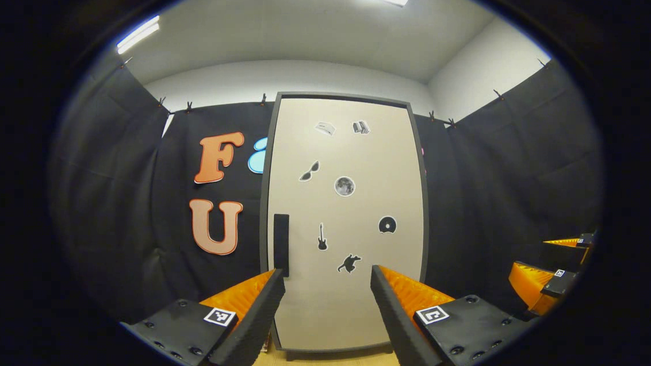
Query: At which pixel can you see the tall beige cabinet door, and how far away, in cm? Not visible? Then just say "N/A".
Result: (344,218), 35.6 centimeters
